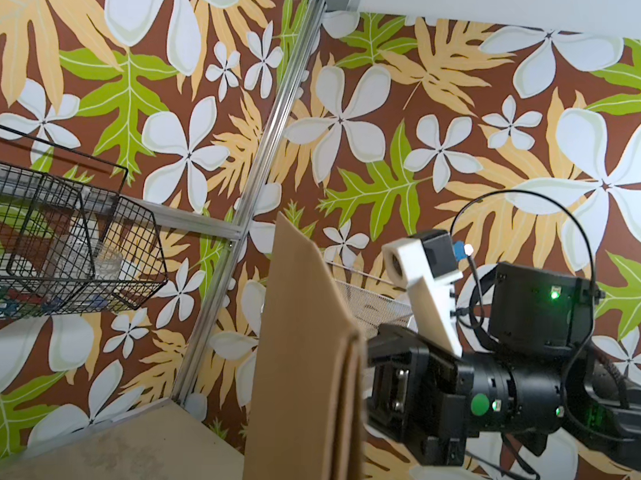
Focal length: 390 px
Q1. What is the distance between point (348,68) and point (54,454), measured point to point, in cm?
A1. 85.4 centimeters

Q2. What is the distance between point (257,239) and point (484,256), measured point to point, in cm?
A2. 48.6 centimeters

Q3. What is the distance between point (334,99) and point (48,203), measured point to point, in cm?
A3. 59.1 centimeters

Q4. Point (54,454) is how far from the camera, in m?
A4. 0.593 meters

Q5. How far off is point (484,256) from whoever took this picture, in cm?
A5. 70.9 centimeters

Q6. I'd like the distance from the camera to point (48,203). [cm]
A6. 48.4 centimeters

